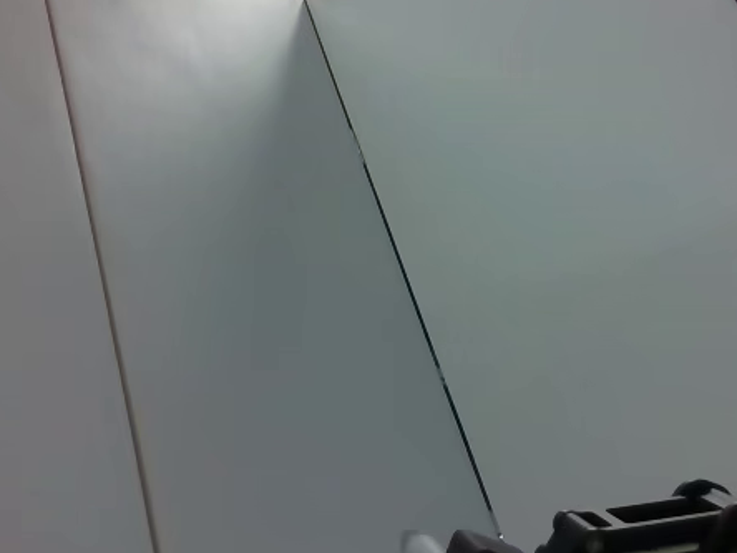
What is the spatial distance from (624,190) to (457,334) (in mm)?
204

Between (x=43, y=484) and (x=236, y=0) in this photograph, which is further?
(x=236, y=0)

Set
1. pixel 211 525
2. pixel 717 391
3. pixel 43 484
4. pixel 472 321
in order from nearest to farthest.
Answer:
pixel 43 484 → pixel 211 525 → pixel 717 391 → pixel 472 321

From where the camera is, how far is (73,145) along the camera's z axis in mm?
699

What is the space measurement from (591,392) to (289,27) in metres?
0.501

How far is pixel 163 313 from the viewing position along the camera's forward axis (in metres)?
0.689

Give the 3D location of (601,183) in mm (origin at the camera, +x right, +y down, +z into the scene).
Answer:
(216, -87, 948)

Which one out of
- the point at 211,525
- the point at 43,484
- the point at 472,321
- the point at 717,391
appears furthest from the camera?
the point at 472,321

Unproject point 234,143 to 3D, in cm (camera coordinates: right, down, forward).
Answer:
(-11.7, -11.6, 87.5)

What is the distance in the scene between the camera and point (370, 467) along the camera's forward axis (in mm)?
796

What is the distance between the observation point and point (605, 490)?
2.851 ft

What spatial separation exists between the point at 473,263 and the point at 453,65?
0.724 ft

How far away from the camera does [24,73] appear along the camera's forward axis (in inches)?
27.26

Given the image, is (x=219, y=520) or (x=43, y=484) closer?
(x=43, y=484)

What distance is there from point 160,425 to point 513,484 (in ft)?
1.260

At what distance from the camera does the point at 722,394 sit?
0.852 meters

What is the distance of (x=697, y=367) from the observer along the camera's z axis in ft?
2.838

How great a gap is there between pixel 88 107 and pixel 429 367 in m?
0.400

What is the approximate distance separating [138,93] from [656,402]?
19.65 inches

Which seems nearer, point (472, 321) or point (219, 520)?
point (219, 520)

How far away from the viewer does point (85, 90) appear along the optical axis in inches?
29.06

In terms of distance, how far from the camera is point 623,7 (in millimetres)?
992

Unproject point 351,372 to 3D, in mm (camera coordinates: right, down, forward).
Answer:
(-15, 80, 842)
